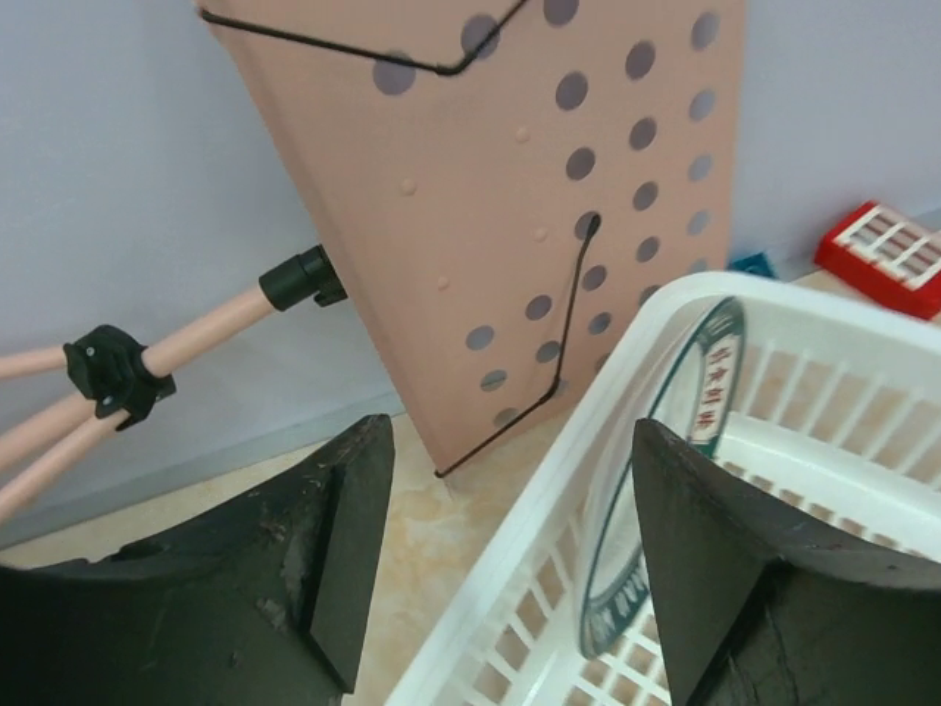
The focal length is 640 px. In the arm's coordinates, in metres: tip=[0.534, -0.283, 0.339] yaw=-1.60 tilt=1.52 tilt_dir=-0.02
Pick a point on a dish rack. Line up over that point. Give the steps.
Dish rack: at (935, 441)
Spot straight below the gripper: (557, 679)
Gap right in the picture ≈ 0.231 m
Gap up in the picture ≈ 0.111 m
Picture right, in the arm's axes = (cos(yaw), sin(yaw)) = (cos(-1.60), sin(-1.60)) = (-0.029, -1.000)
Picture up, in the arm's axes = (-sin(yaw), cos(yaw)) = (1.000, -0.029)
Move = gap right · picture right + gap up · picture up = 0.231 · (-0.029, -1.000) + 0.111 · (1.000, -0.029) = (0.104, -0.234) m
Goal = tip + move = (0.534, -0.283) + (0.104, -0.234) = (0.638, -0.517) m
Length of the move = √(0.104² + (-0.234)²) = 0.256 m
Already lined up (within 0.02 m)? 0.256 ≥ 0.02, so no
